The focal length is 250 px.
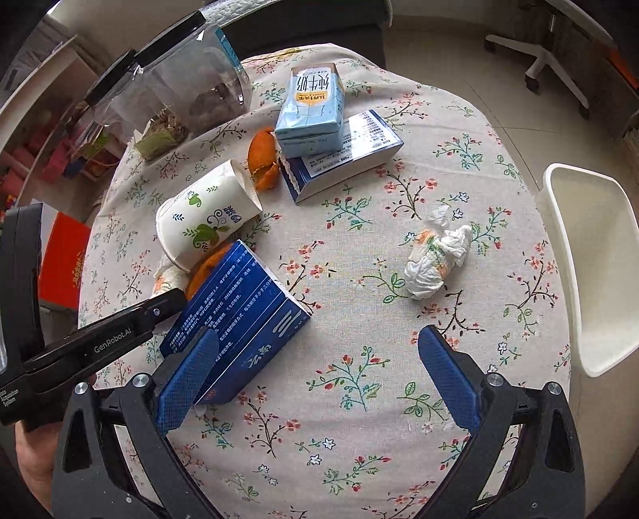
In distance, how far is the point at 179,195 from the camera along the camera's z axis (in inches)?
7.14

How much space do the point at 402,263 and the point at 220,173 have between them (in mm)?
152

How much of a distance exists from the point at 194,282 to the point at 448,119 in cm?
28.9

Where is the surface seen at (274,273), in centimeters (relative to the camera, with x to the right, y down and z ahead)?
(-3.6, 1.0, 19.2)

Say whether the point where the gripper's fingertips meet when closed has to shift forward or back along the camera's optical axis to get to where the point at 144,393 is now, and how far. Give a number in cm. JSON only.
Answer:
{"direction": "back", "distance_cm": 7.1}

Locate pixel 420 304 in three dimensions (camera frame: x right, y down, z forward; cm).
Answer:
(7.1, 3.1, 16.1)

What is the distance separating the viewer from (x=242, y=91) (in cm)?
25.2

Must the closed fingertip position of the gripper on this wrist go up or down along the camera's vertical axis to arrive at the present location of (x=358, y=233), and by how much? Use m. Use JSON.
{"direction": "up", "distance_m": 0.057}

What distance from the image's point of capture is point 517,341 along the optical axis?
132mm

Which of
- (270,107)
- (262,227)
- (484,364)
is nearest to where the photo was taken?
(484,364)

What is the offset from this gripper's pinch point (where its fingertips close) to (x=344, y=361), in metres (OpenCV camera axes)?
(0.016, 0.033, 0.031)

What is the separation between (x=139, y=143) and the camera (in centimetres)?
25.5

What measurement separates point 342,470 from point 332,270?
6.09 inches

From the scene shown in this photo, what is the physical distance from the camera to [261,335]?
0.144m

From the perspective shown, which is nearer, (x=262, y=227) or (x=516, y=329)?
(x=516, y=329)

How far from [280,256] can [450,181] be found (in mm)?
157

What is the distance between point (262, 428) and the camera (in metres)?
0.155

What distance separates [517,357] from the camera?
12.8 centimetres

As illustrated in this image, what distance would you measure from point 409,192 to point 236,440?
251 millimetres

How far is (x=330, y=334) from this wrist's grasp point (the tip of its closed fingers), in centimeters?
4.2

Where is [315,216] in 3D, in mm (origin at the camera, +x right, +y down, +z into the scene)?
(-3, -36, 198)

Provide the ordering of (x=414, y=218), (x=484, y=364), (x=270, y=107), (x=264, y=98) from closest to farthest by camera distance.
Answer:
(x=484, y=364) → (x=414, y=218) → (x=270, y=107) → (x=264, y=98)

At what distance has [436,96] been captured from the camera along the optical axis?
21.7cm

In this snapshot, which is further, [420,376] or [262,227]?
[262,227]

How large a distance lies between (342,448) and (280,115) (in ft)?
0.859

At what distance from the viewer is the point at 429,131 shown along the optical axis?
19.9 centimetres

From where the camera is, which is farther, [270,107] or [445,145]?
[270,107]
